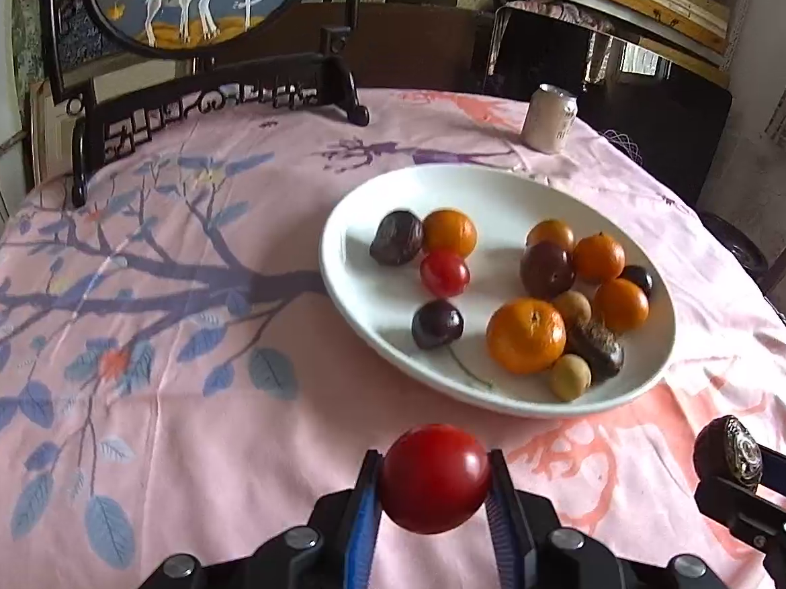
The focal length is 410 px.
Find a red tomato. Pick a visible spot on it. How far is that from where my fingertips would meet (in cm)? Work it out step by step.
Where the fingertips would meet: pixel (431, 463), depth ≈ 13.1 cm
Red tomato: pixel (437, 473), depth ≈ 9.8 cm
Ahead = object depth - fingertip depth = 9.8 - 13.1 = -3.3 cm
Right of the fingertips ≈ 0.2 cm
Down from the fingertips ≈ -0.6 cm
Total distance = √(ahead² + right² + down²) = √((-3.3)² + 0.2² + (-0.6)²) = 3.4 cm
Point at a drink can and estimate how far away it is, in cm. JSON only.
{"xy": [553, 109], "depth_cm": 45.6}
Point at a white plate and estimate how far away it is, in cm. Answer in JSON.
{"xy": [377, 297], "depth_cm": 25.7}
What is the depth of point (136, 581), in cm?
13.2
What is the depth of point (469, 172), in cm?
34.5
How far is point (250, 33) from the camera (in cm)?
35.6
